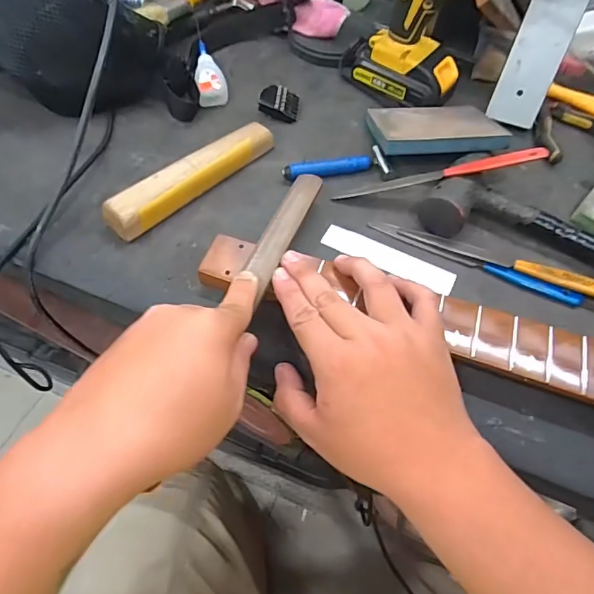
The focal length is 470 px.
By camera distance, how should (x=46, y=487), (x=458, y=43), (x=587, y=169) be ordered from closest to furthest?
(x=46, y=487) < (x=587, y=169) < (x=458, y=43)

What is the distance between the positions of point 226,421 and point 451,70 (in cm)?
45.8

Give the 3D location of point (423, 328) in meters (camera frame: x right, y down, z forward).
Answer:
(0.087, 0.022, 0.319)

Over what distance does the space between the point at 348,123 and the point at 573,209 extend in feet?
0.79

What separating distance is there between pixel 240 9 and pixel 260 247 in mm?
400

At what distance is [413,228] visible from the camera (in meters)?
0.43

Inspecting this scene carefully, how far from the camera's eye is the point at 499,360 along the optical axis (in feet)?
1.10

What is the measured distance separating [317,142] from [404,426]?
1.052 feet

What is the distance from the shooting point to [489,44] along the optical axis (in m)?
0.56

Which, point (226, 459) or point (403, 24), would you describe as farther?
point (226, 459)

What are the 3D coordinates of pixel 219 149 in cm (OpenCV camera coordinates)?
(-7.3, -13.9, 43.8)

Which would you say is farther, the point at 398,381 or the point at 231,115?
the point at 231,115

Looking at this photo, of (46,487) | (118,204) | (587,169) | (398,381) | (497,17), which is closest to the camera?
(46,487)

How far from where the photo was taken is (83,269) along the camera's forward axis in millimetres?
390

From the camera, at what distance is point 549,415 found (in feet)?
1.13

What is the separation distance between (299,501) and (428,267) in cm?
77.4

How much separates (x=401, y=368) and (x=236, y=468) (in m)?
0.80

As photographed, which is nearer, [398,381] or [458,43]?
[398,381]

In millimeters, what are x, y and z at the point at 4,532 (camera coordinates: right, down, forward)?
(-125, 100, 198)

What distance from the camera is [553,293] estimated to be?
1.265 ft

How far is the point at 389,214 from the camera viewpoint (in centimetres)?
43.6

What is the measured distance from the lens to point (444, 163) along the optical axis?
17.77 inches

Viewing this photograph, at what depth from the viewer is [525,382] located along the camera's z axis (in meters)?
0.33
